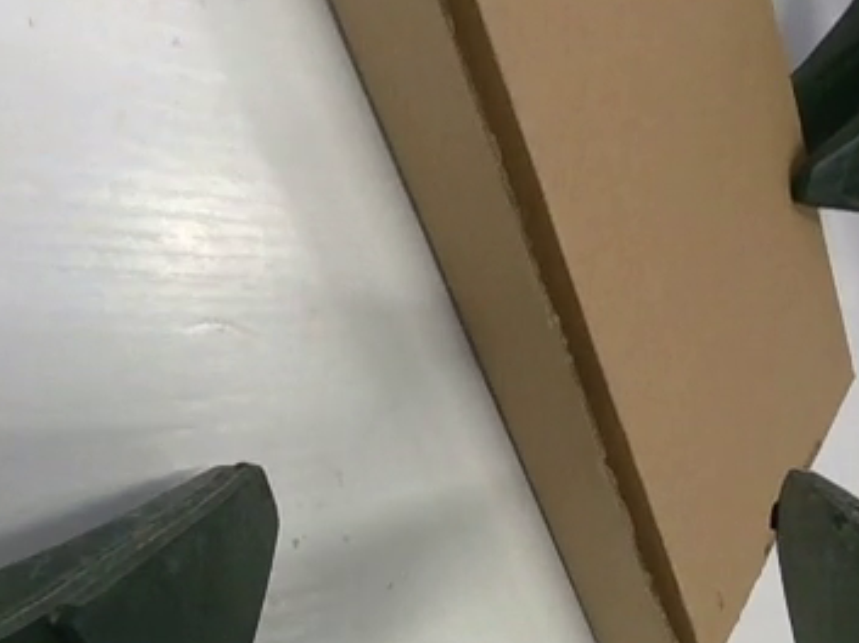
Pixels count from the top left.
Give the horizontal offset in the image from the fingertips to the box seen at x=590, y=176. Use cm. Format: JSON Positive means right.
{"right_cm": 1.1}

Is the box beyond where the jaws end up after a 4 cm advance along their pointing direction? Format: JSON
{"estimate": true}

